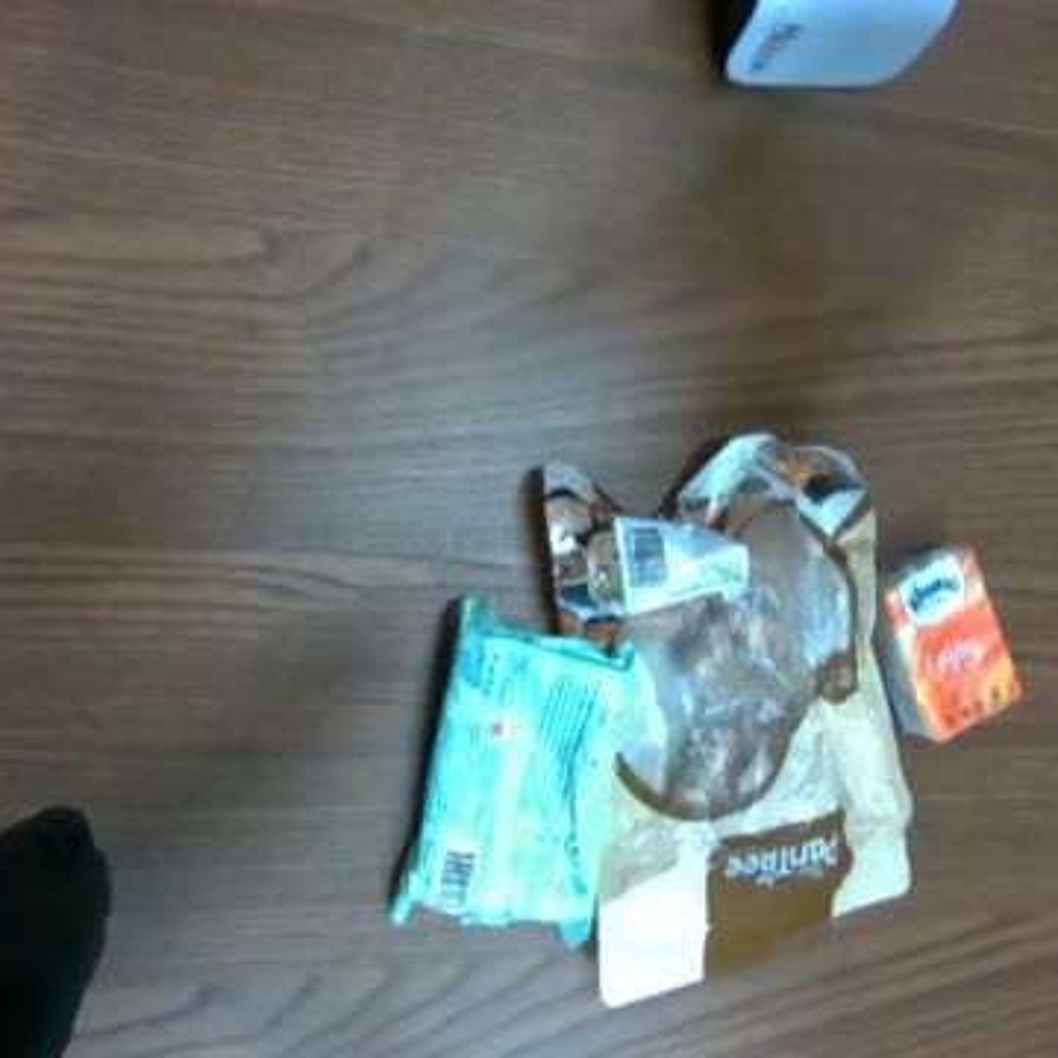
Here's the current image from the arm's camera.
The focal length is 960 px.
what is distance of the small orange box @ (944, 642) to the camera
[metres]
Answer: Roughly 0.413 metres.
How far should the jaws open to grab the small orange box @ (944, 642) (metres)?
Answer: About 0.055 metres across.
